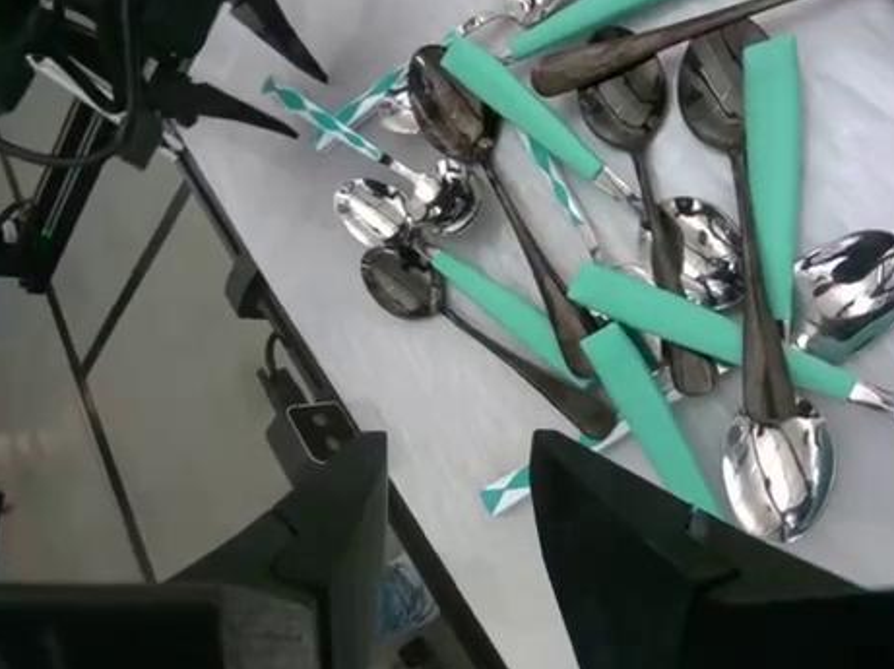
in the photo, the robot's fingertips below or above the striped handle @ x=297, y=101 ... below
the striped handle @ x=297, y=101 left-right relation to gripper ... left
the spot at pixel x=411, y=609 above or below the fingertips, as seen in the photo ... below
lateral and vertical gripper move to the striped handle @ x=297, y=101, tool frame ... 7.5 centimetres left, 6.2 centimetres up
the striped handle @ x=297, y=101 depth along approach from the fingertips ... 34.4 centimetres
